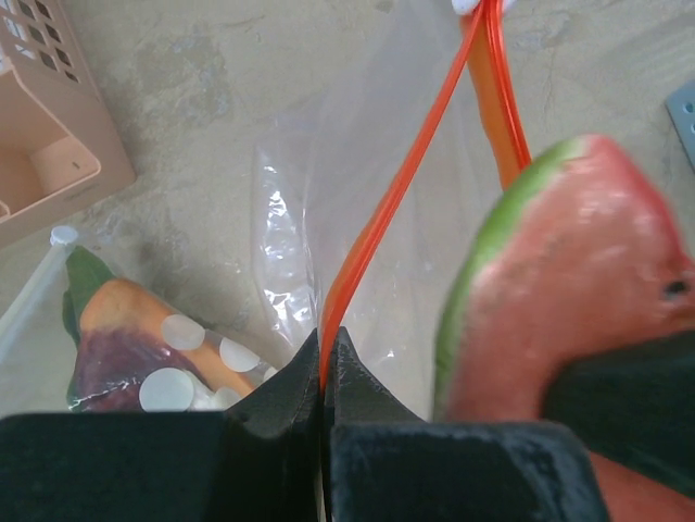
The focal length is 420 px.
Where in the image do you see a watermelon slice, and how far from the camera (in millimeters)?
[565, 262], 65 millimeters

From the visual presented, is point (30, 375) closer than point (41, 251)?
Yes

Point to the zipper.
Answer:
(382, 208)

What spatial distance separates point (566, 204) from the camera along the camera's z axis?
64mm

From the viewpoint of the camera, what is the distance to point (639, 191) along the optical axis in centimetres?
6.2

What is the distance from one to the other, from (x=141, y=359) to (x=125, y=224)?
0.468 ft

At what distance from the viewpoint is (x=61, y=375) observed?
271mm

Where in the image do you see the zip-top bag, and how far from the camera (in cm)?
(293, 207), 33.6 cm

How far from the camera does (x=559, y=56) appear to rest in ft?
1.02

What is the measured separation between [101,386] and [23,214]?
0.543ft

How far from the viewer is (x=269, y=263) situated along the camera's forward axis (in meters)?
0.34

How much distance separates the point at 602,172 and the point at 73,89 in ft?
1.22

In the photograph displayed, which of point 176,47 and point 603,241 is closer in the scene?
point 603,241

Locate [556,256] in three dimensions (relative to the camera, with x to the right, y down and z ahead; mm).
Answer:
(31, -1, 65)

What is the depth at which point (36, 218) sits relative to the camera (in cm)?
33.5

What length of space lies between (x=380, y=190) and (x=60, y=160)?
272 millimetres

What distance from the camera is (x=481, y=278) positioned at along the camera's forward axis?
0.224ft

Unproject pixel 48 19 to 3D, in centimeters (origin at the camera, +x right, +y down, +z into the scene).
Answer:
(-23.8, -19.2, 32.7)

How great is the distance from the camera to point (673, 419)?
0.205 ft

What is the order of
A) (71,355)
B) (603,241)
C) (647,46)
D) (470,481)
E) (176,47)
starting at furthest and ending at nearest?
(176,47), (647,46), (71,355), (603,241), (470,481)
